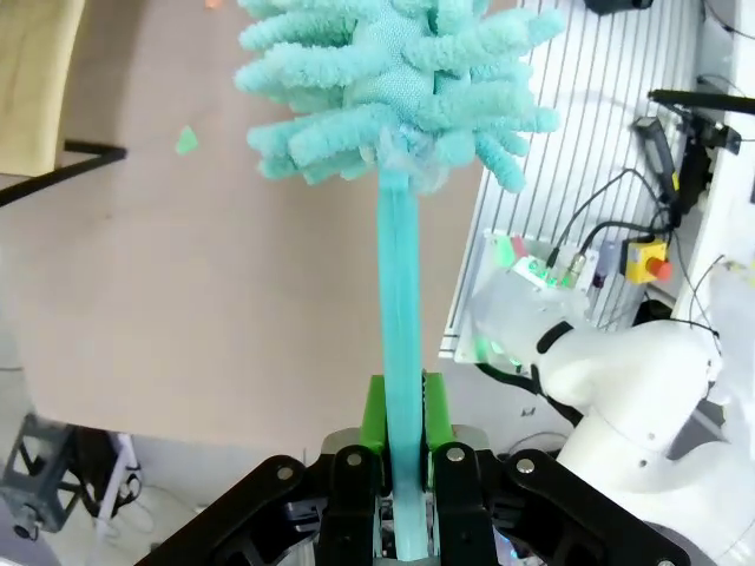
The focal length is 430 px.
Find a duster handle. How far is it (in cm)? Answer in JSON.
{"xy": [402, 343], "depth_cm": 10.8}
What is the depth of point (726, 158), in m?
0.598
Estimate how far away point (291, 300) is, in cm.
50.5
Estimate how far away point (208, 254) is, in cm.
46.2
